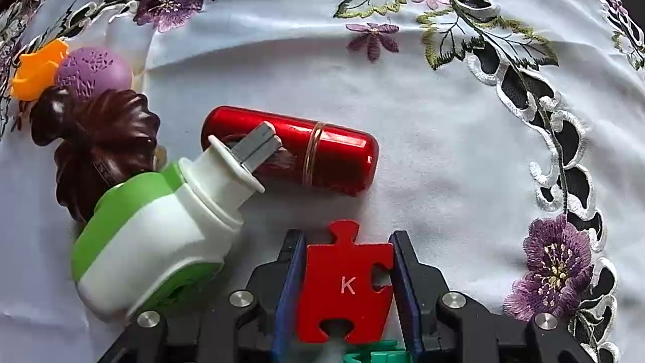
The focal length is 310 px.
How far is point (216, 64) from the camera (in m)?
0.15
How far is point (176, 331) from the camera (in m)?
0.07
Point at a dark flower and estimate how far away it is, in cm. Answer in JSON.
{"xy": [557, 251], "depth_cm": 11.8}
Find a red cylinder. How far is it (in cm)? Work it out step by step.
Position in the image: (323, 155)
Opposite edges: (283, 178), (295, 117)
Apparent size = sqrt((295 - 283)^2 + (178 - 117)^2) = 62 px
Actual size ≈ 2.4 cm
Distance = focal length * actual size / apparent size = 310 * 2.4 / 62 = 12.0 cm
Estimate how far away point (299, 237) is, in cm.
11.0
